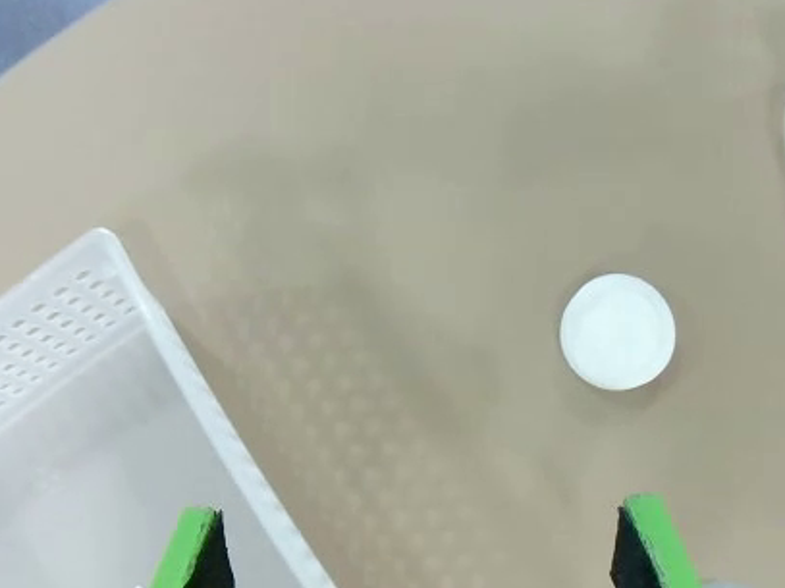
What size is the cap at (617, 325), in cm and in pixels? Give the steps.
Actual size ~ 5.4 cm
Opposite edges: (617, 274), (617, 390)
Size in pixels = 390 - 274 = 116 px
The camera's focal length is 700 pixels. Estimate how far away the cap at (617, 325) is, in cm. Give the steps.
Distance from the camera = focal length * actual size / size in pixels = 700 * 5.4 / 116 = 32.6 cm
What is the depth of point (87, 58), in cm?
35.2
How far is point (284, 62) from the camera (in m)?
0.351
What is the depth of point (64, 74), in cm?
34.9
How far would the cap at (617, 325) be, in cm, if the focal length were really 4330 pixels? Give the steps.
Distance from the camera = focal length * actual size / size in pixels = 4330 * 5.4 / 116 = 201.6 cm
